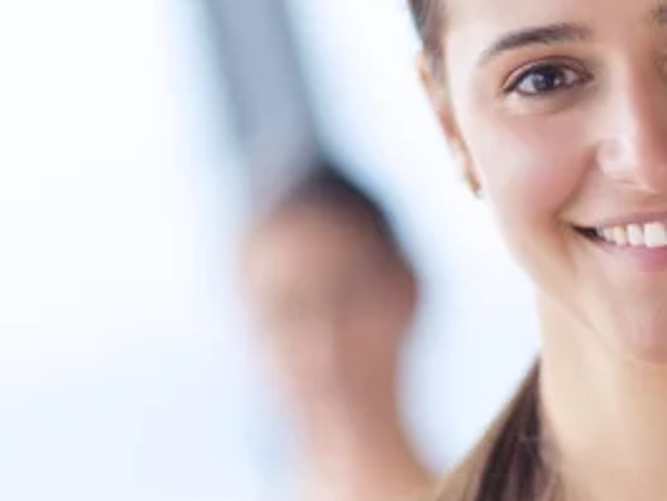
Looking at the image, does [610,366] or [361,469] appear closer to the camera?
[610,366]

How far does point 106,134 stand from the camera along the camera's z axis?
422 cm

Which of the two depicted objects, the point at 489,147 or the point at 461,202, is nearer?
the point at 489,147

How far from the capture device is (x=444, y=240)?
169 inches

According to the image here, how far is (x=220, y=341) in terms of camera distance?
423cm

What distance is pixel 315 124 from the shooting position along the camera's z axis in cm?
438

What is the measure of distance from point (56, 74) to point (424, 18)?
237 cm

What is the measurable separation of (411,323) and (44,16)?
26.1 inches

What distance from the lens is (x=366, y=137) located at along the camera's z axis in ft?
14.2

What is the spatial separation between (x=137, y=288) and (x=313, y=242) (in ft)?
1.86

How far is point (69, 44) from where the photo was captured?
4.21 metres

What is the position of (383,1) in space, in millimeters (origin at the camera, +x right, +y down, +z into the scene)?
(58, -288, 4336)

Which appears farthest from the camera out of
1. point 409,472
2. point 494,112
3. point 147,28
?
point 147,28

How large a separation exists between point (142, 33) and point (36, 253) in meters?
0.33

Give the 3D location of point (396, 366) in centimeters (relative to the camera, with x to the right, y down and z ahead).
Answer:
(6, 11, 372)

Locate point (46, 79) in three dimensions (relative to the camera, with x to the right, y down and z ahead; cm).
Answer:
(-32, -19, 419)

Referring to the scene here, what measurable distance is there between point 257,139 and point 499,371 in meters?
0.39

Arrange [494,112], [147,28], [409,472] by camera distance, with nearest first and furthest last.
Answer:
1. [494,112]
2. [409,472]
3. [147,28]

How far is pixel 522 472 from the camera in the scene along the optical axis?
6.39 feet

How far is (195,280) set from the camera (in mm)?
4273

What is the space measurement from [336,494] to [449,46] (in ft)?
6.49

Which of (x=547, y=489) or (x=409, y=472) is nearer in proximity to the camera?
(x=547, y=489)

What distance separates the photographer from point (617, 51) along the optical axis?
1.71 metres
